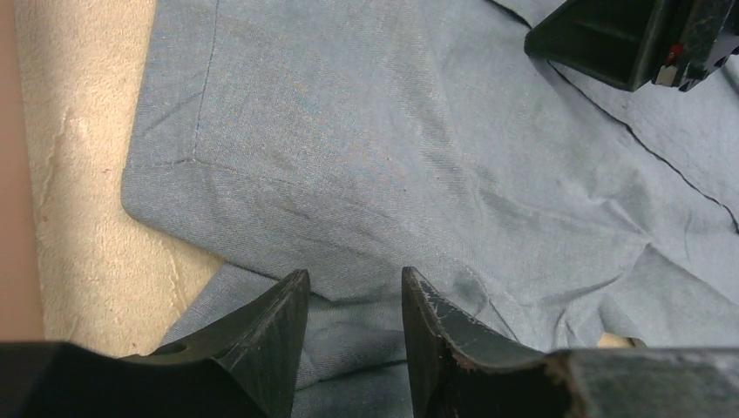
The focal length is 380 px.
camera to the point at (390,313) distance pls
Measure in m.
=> 0.173 meters
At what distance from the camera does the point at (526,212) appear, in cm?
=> 21.2 centimeters
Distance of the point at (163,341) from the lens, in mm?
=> 133 millimeters
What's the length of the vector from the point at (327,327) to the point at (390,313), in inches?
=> 1.2 inches
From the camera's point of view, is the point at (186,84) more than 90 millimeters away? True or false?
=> true
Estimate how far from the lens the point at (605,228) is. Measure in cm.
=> 23.4 centimeters
